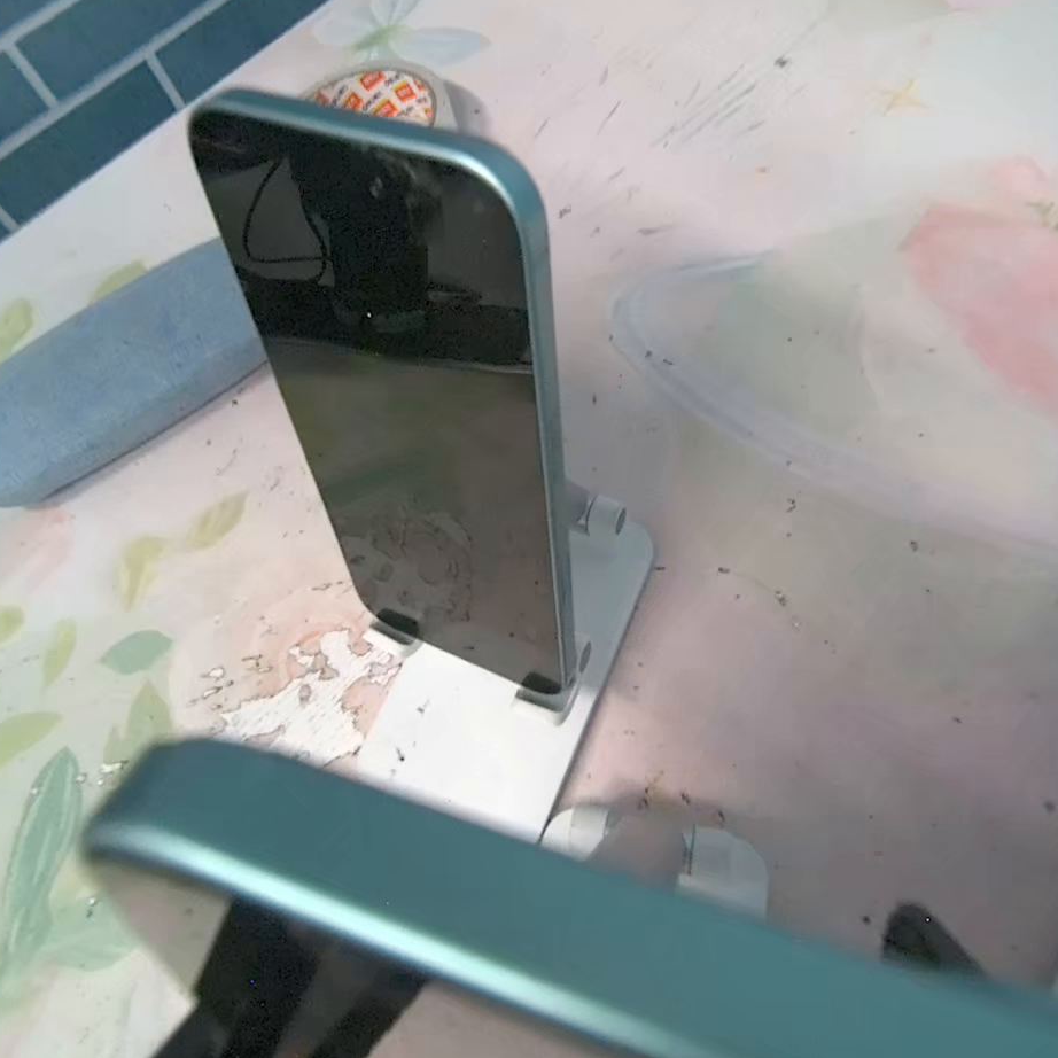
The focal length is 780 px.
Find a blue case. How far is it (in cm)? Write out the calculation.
Pixel: (99, 384)
Endpoints: (65, 320), (142, 447)
Size in the image = √((142 - 65)² + (447 - 320)²) = 149 px
Actual size ≈ 6.0 cm
Distance = focal length · actual size / size in the image = 780 · 6.0 / 149 = 31.4 cm
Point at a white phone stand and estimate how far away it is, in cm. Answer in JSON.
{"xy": [495, 738], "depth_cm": 24.7}
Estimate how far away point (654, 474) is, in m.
0.29
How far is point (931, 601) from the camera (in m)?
0.26
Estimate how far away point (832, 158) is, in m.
0.35
